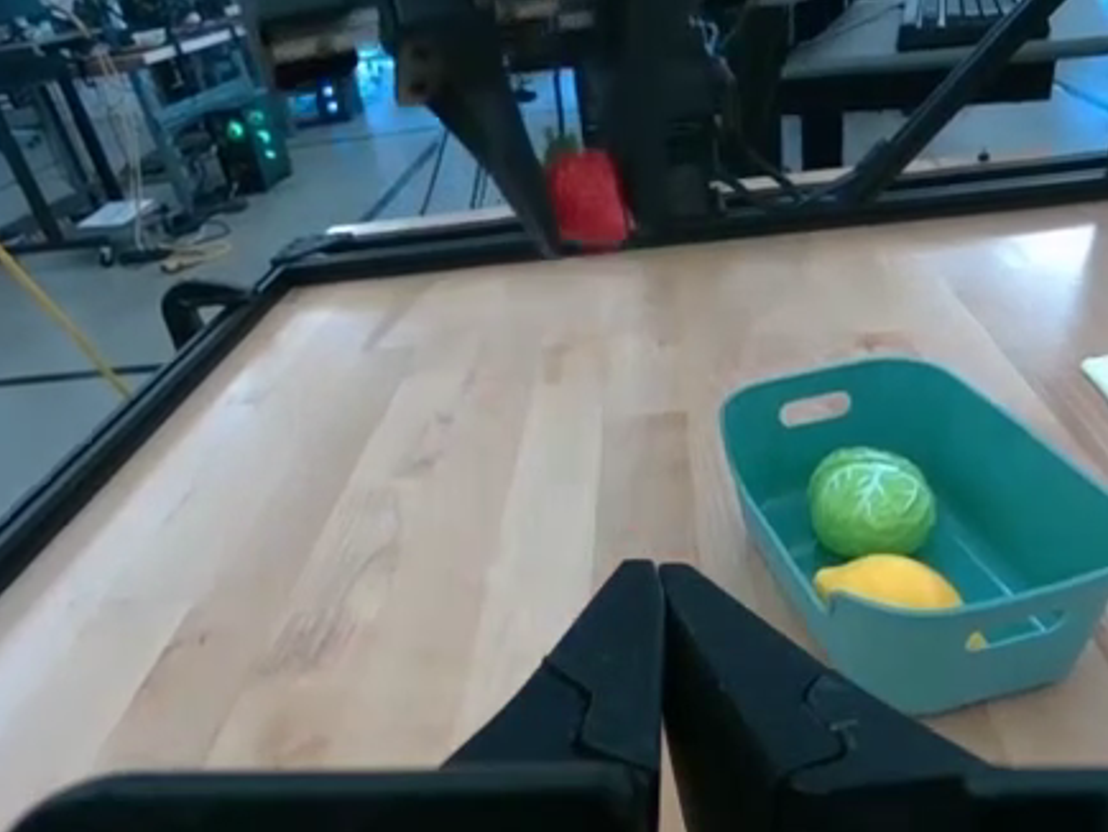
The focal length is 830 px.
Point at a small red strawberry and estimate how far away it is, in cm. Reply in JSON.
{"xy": [585, 187], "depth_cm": 27.1}
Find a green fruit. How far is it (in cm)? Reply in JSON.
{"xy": [874, 496], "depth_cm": 32.1}
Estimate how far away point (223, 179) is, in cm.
440.1
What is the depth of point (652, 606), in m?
0.091
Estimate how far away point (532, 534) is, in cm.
39.7
